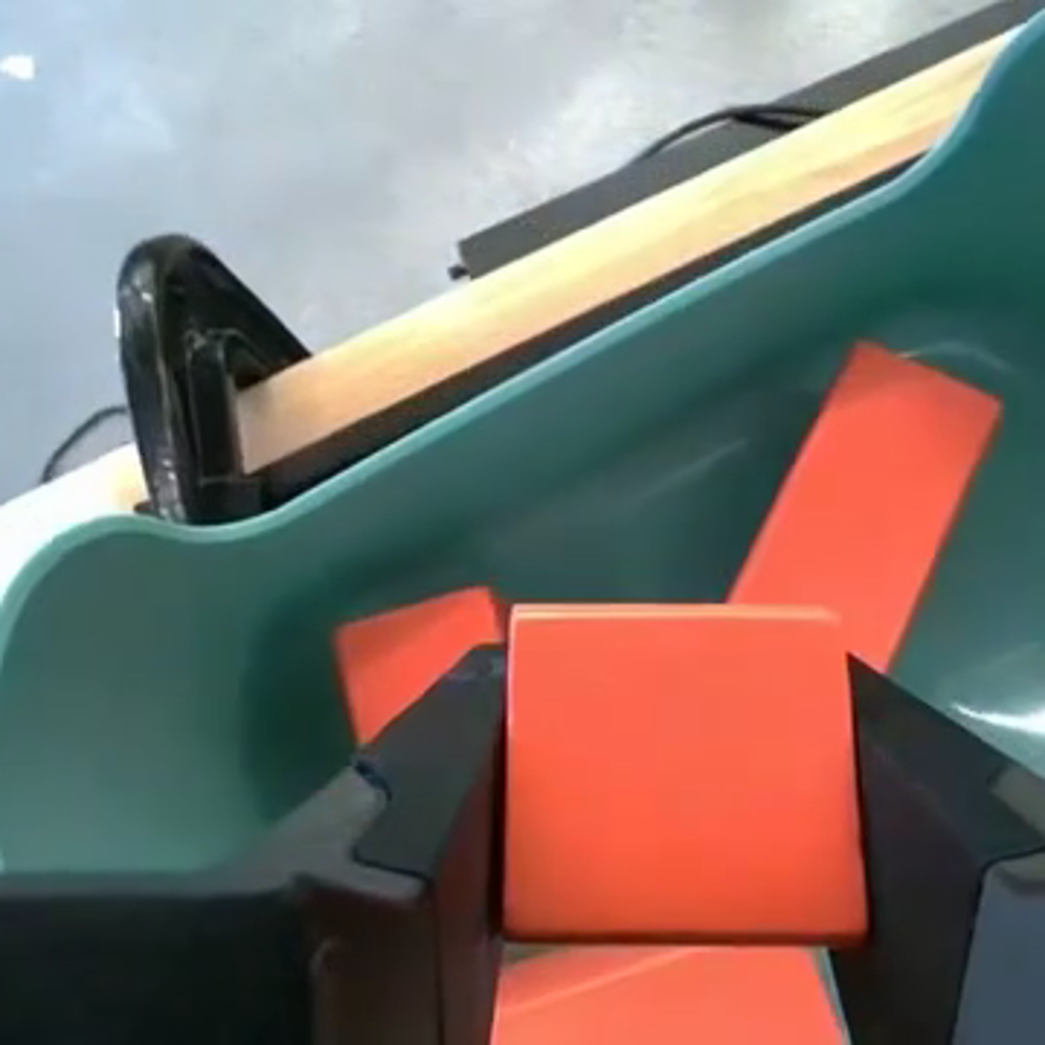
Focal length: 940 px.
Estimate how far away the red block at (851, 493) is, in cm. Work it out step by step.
Real span ≈ 2.8 cm
Opposite edges: (792, 466), (945, 537)
Apparent span = √((945 − 792)² + (537 − 466)²) = 169 px
Depth = focal length × real span / apparent span = 940 × 2.8 / 169 = 15.6 cm
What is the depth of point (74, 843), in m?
0.125
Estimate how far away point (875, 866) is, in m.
0.077
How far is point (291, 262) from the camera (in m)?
1.144
